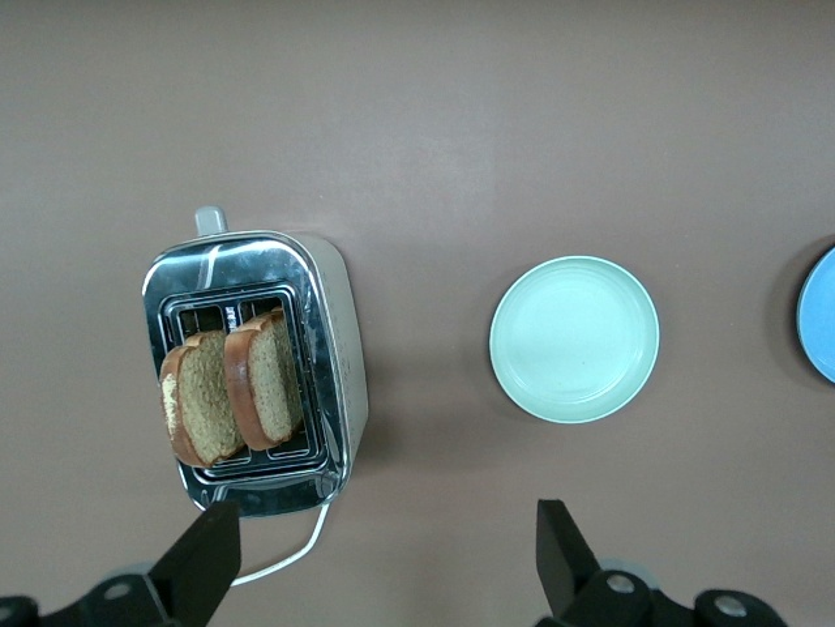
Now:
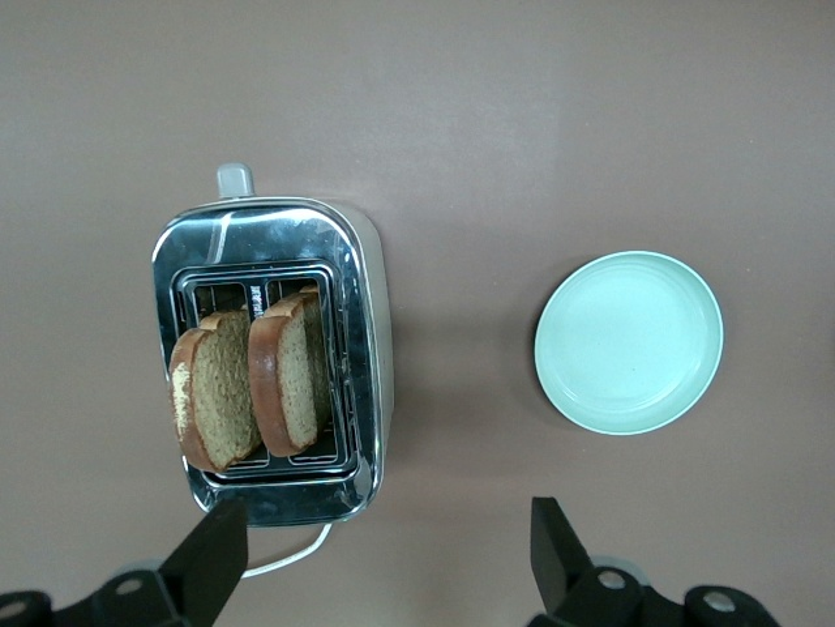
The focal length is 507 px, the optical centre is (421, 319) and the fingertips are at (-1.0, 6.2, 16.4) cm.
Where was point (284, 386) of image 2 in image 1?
[256, 388]
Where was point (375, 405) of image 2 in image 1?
[338, 402]
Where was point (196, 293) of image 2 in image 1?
[181, 316]
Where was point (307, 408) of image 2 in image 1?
[280, 408]
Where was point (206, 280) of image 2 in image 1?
[189, 304]
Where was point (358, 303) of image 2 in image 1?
[316, 315]
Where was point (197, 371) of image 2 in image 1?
[183, 380]
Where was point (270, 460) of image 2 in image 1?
[252, 456]
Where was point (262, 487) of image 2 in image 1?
[247, 481]
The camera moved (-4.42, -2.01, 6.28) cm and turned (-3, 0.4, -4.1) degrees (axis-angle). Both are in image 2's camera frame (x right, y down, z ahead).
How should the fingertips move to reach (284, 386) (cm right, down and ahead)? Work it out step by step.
In image 1: (256, 388)
Lens distortion: small
With the camera's turn undone = (256, 388) rotated by (3, -0.4, 4.1) degrees = (249, 349)
Disparity in y = 349 - 386 = -37 px
Pixels from centre = 349 - 319 = 30 px
Depth = (focal length · move down - pixels from centre · move ahead) / disparity = (507 · (-2.01) - 30 · 6.28) / (-37) = (-1019.07 - 188.4) / (-37) = -1207.47 / (-37) = 32.6 cm
Right of the camera = (x - centre x) · depth / focal length = (284 - 421) · 32.6 / 507 = -8.8 cm
Down from the camera = (y - centre y) · depth / focal length = (386 - 319) · 32.6 / 507 = 4.3 cm
From the fingertips = (right, down, depth) - fingertips = (-8.8, 4.3, 32.6) - (-1.0, 6.2, 16.4) = (-7.8, -1.9, 16.2) cm
Between the fingers? no
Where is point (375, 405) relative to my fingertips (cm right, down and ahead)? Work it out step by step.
In image 1: (338, 402)
Lens distortion: small
With the camera's turn undone = (338, 402) rotated by (3, -0.4, 4.1) degrees = (330, 369)
Disparity in x = 330 - 375 = -45 px
Pixels from centre = 330 - 421 = -91 px
Depth = (focal length · move right - pixels from centre · move ahead) / disparity = (507 · (-4.42) - (-91) · 6.28) / (-45) = (-2240.94 - (-571.48)) / (-45) = -1669.46 / (-45) = 37.1 cm
Right of the camera = (x - centre x) · depth / focal length = (375 - 421) · 37.1 / 507 = -3.4 cm
Down from the camera = (y - centre y) · depth / focal length = (405 - 319) · 37.1 / 507 = 6.3 cm
From the fingertips = (right, down, depth) - fingertips = (-3.4, 6.3, 37.1) - (-1.0, 6.2, 16.4) = (-2.4, 0.1, 20.7) cm
Between the fingers? no
